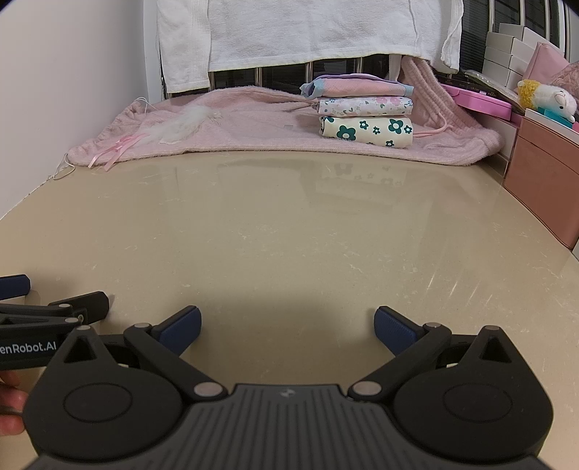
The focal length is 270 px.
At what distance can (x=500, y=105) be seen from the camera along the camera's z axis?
38.9 cm

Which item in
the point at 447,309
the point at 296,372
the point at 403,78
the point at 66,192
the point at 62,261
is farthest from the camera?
the point at 403,78

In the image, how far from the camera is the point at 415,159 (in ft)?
1.316

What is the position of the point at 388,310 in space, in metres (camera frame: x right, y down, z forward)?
(0.053, 0.040, 0.134)

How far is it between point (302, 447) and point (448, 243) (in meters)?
0.242

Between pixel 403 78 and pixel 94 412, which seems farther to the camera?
pixel 403 78

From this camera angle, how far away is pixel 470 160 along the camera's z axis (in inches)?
15.79

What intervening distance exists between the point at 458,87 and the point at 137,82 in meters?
0.911

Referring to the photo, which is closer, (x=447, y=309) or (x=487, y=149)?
(x=447, y=309)

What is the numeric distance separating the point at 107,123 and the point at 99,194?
440mm

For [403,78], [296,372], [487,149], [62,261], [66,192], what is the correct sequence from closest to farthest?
[296,372], [62,261], [66,192], [487,149], [403,78]

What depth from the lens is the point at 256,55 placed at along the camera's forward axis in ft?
1.824

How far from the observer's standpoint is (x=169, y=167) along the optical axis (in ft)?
1.230

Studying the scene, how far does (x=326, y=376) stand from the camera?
0.422 ft

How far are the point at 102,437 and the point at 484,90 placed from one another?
725 millimetres

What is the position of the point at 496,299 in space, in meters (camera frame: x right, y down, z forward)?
(0.166, 0.050, 0.166)

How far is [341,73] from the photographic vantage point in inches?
25.09

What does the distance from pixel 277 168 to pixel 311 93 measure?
15.9 cm

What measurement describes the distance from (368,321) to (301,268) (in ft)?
0.210

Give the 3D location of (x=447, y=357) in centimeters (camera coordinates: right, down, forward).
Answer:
(5.4, 4.2, 7.5)

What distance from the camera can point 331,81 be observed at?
0.366 metres

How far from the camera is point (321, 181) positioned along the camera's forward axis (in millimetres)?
323
